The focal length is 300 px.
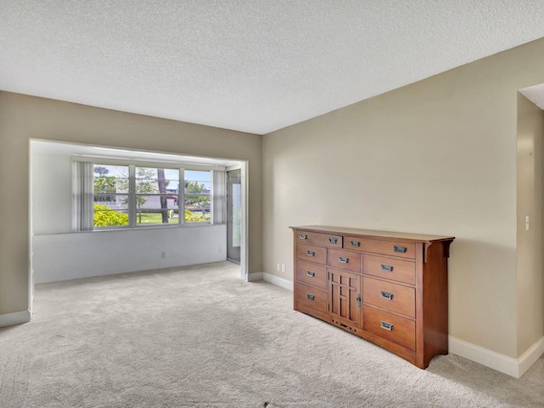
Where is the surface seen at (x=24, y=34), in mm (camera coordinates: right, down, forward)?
(-1815, -1242, 2258)

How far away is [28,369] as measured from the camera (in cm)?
251

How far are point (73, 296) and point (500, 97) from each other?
18.6ft

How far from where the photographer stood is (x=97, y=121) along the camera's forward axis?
395cm

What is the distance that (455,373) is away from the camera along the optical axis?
2.37 meters

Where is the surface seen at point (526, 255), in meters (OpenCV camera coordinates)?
(2.14, 0.43, 2.46)

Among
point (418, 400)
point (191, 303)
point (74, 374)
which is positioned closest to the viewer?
point (418, 400)

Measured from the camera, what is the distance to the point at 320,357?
263 centimetres

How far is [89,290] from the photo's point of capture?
188 inches

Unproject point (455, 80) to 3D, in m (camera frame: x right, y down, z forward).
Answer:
(1.67, -1.12, 2.68)

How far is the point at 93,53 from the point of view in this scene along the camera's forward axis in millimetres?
2505

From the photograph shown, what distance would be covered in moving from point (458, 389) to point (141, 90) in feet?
13.1

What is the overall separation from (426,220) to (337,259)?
0.98 meters

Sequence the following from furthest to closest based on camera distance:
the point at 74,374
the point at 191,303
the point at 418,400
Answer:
the point at 191,303 → the point at 74,374 → the point at 418,400

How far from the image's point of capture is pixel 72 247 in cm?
559

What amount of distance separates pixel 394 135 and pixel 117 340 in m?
3.55

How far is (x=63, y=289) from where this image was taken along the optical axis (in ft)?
16.0

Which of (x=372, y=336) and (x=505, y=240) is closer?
(x=505, y=240)

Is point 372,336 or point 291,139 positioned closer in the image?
point 372,336

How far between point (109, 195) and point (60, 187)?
0.81m

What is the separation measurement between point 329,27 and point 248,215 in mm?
3601

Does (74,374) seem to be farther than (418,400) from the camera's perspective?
Yes

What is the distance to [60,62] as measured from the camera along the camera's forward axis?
2.70 m
